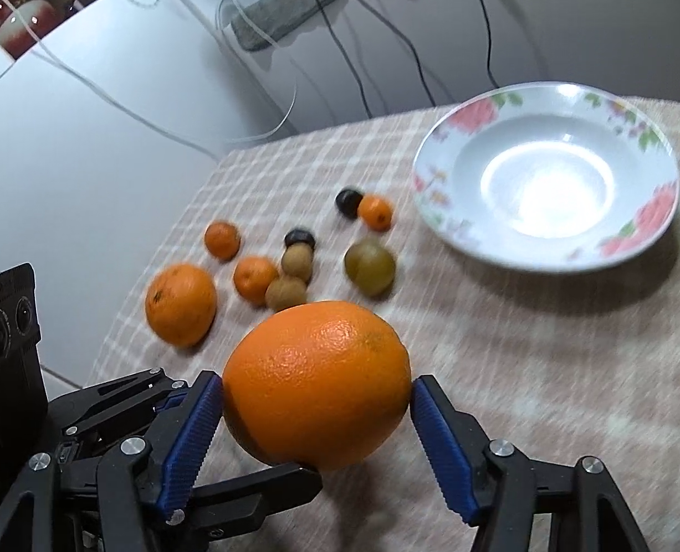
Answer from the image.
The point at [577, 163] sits 181 mm from the camera.
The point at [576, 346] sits 133 mm from the camera.
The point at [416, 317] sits 191 mm from the camera.
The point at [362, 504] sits 138 mm from the camera.
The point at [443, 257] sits 207 mm from the camera.
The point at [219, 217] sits 408 mm from the camera.
